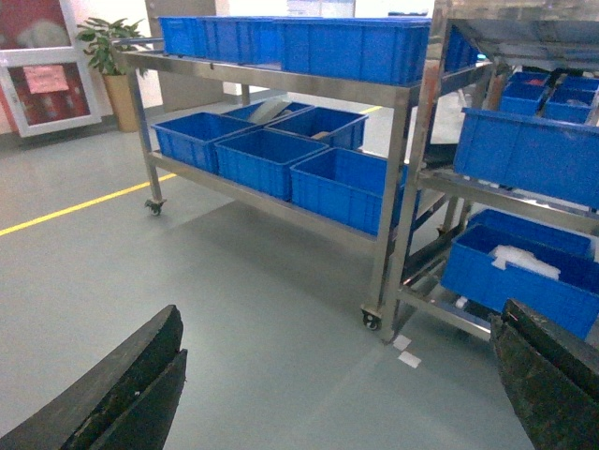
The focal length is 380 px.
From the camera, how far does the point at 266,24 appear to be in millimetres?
1417

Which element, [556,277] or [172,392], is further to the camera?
[556,277]

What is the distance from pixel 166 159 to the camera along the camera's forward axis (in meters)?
1.977

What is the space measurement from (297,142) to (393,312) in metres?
0.918

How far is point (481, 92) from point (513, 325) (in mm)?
1663

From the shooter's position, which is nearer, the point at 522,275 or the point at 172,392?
the point at 172,392

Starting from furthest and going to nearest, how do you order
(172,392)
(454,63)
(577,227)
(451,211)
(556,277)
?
(451,211)
(454,63)
(556,277)
(577,227)
(172,392)

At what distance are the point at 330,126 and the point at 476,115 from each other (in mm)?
1383

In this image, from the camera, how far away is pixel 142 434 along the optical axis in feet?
0.257

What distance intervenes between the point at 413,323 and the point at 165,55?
163.8cm

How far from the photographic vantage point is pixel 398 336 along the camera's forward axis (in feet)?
4.771

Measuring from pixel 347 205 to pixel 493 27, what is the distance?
2.210 feet

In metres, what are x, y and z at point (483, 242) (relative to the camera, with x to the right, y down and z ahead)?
(0.667, 0.031, 1.439)

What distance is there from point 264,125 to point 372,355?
49.26 inches

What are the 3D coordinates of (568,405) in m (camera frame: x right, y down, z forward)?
(0.053, 0.035, 0.077)

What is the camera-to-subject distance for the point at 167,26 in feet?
5.950

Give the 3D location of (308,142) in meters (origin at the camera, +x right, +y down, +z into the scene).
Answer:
(0.001, -0.426, 1.749)

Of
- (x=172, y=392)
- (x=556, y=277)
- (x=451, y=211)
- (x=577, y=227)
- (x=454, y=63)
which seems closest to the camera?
(x=172, y=392)

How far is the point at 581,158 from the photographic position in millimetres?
857

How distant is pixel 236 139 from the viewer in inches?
71.43

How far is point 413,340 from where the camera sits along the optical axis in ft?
4.712

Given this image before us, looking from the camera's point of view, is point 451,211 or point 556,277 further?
point 451,211

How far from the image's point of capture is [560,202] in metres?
0.950
